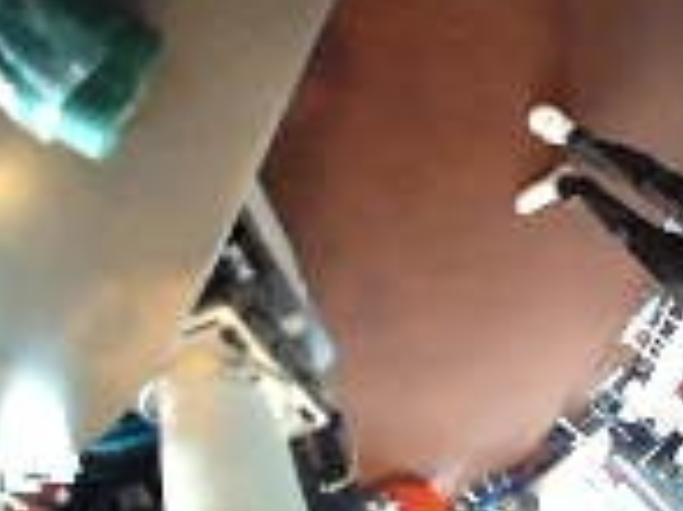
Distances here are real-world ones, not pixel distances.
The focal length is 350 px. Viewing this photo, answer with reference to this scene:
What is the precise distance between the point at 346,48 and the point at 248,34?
827mm

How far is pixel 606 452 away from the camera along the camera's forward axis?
336.5 centimetres

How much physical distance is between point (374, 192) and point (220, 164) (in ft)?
3.188

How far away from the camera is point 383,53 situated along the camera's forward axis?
0.795 m

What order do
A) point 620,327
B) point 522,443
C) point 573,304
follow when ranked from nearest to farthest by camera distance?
point 573,304 → point 620,327 → point 522,443

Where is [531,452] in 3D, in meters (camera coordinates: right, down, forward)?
(2.191, 2.662, 3.832)

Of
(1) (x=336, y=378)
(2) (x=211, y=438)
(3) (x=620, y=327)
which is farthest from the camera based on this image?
(3) (x=620, y=327)

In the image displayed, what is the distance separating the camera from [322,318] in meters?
1.323

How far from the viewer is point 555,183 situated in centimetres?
109.3

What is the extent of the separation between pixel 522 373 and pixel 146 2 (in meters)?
2.642

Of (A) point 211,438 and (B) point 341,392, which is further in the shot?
(B) point 341,392

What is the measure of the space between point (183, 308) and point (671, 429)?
4.708 metres

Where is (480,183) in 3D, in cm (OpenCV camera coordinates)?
(47.8, -23.9, 112.2)

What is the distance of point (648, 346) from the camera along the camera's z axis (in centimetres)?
293.5

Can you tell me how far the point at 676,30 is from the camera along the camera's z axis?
862 millimetres

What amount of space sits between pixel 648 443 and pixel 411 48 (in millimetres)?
4759

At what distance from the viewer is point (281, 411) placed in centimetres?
31.9

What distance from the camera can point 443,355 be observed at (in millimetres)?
1704

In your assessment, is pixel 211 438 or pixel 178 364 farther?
pixel 178 364

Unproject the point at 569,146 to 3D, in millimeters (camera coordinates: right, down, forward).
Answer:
(754, -342, 955)

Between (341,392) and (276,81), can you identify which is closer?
(276,81)

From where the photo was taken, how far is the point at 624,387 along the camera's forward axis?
358.5 centimetres

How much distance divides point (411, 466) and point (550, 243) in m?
2.053
